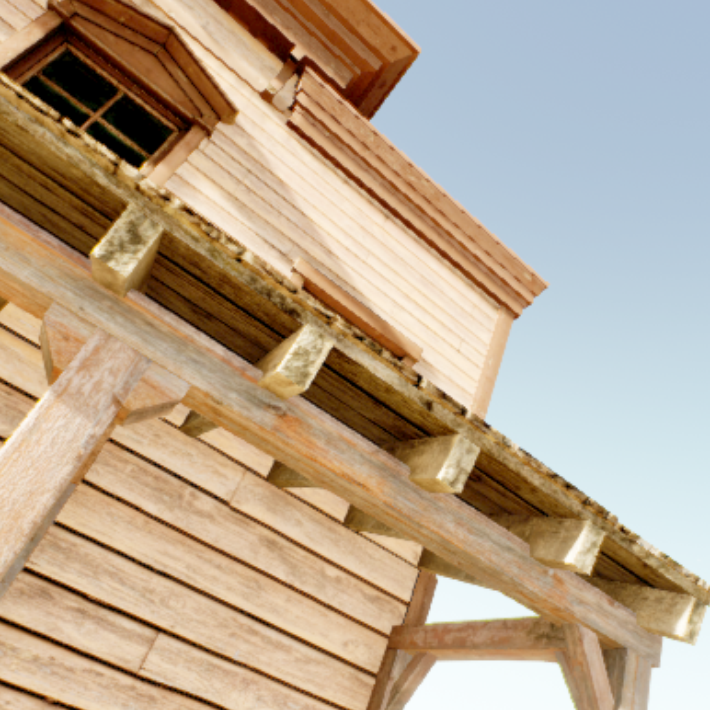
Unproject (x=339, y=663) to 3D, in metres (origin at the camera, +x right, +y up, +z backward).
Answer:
(-0.10, -2.05, -3.68)

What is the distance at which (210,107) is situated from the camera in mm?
5016

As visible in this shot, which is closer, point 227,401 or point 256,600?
point 227,401

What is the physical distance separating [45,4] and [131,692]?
181 inches

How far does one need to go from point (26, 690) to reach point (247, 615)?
118 cm

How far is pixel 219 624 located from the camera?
3439 mm

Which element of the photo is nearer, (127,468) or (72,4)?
(127,468)

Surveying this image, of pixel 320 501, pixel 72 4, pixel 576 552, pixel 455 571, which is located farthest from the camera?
pixel 72 4

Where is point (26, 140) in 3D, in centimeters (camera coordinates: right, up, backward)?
(-86, 55, -171)

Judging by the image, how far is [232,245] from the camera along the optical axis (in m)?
1.77

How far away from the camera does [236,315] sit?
207 centimetres

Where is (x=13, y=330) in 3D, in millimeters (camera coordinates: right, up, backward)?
(-1950, 114, -3599)

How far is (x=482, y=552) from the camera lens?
2.17 meters

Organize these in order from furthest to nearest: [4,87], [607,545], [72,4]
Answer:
[72,4], [607,545], [4,87]

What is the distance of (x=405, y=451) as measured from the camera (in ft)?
7.55

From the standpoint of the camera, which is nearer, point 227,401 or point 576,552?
point 227,401

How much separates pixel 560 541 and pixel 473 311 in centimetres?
375

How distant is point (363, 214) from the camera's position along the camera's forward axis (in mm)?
5479

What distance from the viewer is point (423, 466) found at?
209cm

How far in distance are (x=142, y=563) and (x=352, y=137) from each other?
404 cm

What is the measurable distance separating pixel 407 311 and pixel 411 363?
20.3 inches

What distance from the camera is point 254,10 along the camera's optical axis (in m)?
5.46

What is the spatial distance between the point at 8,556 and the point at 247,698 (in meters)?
2.45
